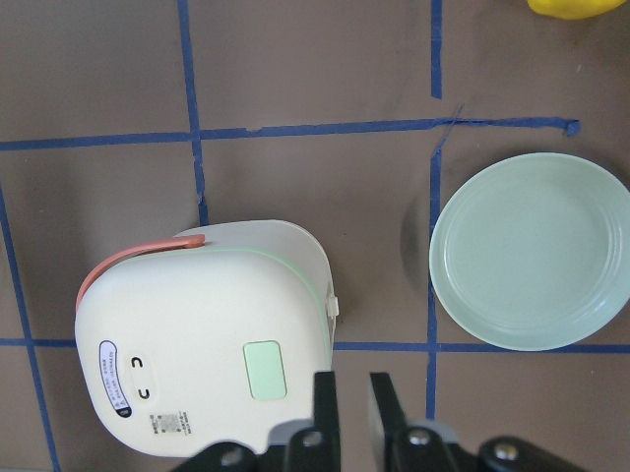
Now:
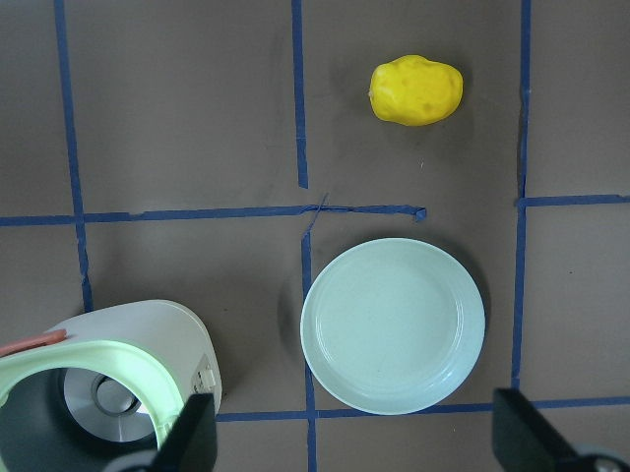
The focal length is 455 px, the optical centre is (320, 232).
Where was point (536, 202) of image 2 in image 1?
out of view
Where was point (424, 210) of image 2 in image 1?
[578, 123]
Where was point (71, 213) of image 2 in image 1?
[187, 130]
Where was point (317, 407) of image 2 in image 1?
[439, 340]
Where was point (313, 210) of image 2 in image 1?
[446, 124]
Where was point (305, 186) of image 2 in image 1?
[439, 96]
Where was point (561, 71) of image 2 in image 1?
out of view
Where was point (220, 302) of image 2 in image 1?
[339, 225]
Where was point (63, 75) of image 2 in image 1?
out of view
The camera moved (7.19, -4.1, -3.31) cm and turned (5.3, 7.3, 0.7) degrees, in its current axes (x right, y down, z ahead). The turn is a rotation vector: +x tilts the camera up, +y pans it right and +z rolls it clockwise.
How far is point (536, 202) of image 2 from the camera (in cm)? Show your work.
In image 1: out of view, so can't triangulate
Estimated depth ≈ 49.7 cm
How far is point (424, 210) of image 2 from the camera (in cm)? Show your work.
In image 1: (578, 123)
Lens distortion: small
Corrected for the turn = (578, 123) rotated by (-5.3, -7.3, -0.7) degrees = (502, 169)
Shift in x = 502 − 424 = 78 px
Pixels from centre = 502 − 320 = 182 px
Depth = (focal length × move right − pixels from centre × move ahead) ÷ shift = (455 × 7.19 − 182 × (-3.31)) ÷ 78 = (3271.45 − (-602.42)) ÷ 78 = 3873.87 ÷ 78 = 49.7 cm
